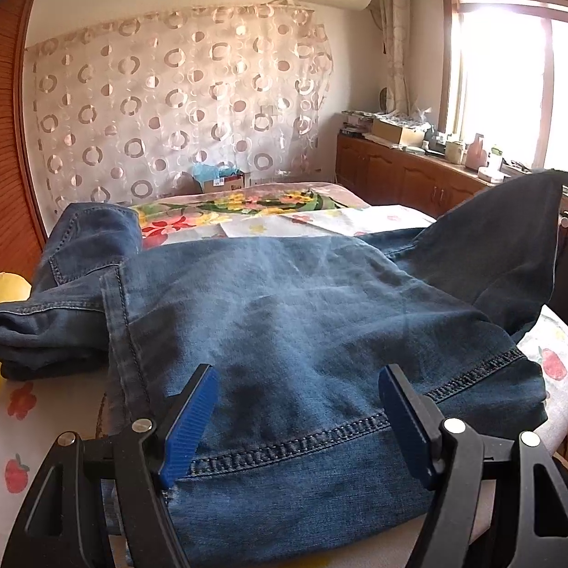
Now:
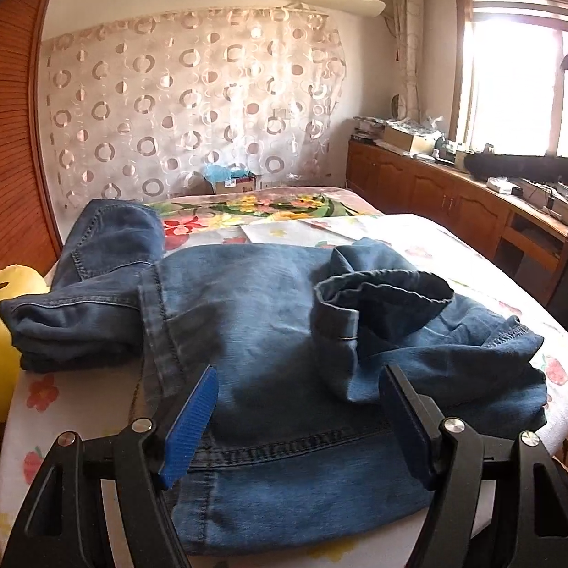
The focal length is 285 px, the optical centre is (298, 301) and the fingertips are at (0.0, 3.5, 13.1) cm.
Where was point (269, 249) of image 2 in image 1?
[237, 243]
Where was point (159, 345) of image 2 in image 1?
[121, 350]
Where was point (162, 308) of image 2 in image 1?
[124, 311]
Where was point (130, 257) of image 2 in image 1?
[104, 260]
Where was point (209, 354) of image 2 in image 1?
[167, 358]
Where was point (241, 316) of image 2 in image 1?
[201, 316]
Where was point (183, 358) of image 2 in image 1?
[143, 363]
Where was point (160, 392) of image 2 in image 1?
[122, 398]
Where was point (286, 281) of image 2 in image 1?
[253, 277]
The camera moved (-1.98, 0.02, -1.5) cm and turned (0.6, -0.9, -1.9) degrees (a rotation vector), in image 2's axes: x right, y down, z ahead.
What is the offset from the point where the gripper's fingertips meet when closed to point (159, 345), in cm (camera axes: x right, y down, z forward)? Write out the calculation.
In image 1: (121, 350)
Lens distortion: too large to triangulate
Depth ~ 16.8 cm
Right of the camera ~ -9.0 cm
Down from the camera ~ 2.9 cm
Offset = (right, down, depth) - fingertips = (-9.0, 2.9, 16.8) - (0.0, 3.5, 13.1) = (-9.0, -0.6, 3.7) cm
Between the fingers? no
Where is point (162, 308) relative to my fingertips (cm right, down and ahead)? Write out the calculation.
In image 1: (124, 311)
Lens distortion: too large to triangulate
Depth ~ 18.1 cm
Right of the camera ~ -9.4 cm
Down from the camera ~ 0.4 cm
Offset = (right, down, depth) - fingertips = (-9.4, 0.4, 18.1) - (0.0, 3.5, 13.1) = (-9.4, -3.1, 5.0) cm
Between the fingers? no
